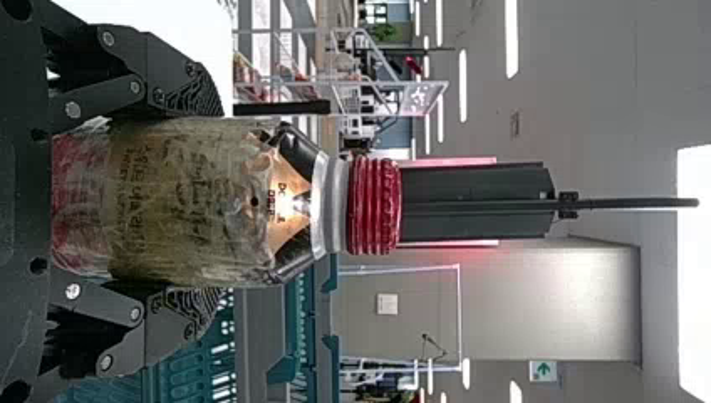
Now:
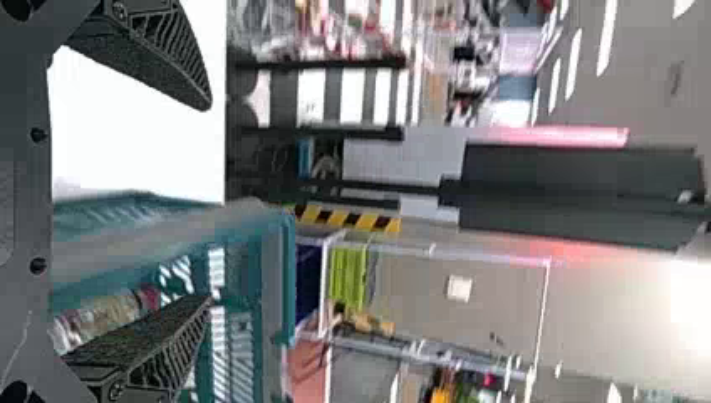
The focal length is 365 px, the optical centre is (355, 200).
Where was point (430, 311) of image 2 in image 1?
[364, 331]
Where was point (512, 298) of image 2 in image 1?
[432, 304]
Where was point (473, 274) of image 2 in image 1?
[398, 289]
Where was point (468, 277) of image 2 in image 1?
[394, 294]
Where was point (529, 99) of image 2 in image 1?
[407, 147]
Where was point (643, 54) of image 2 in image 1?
[490, 105]
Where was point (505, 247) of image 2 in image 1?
[421, 260]
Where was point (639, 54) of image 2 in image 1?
[488, 105]
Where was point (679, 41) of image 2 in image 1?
[513, 95]
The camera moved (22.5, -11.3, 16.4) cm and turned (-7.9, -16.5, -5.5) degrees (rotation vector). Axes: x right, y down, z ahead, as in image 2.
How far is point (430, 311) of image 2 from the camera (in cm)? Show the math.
In image 1: (364, 331)
Lens distortion: small
Without the rotation = (364, 331) rotated by (7.9, 16.5, 5.5) degrees = (460, 286)
Shift in x = 460 - 430 = 30 px
Pixels from centre = 460 - 355 = 105 px
Depth = (focal length * move right - pixels from centre * move ahead) / shift = (365 * 22.5 - 105 * 16.4) / 30 = (8212.5 - 1722) / 30 = 6490.5 / 30 = 216.3 cm
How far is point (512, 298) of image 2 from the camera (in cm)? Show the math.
In image 1: (432, 304)
Lens distortion: small
Without the rotation = (432, 304) rotated by (7.9, 16.5, 5.5) degrees = (538, 272)
Shift in x = 538 - 512 = 26 px
Pixels from centre = 538 - 355 = 183 px
Depth = (focal length * move right - pixels from centre * move ahead) / shift = (365 * 22.5 - 183 * 16.4) / 26 = (8212.5 - 3001.2) / 26 = 5211.3 / 26 = 200.4 cm
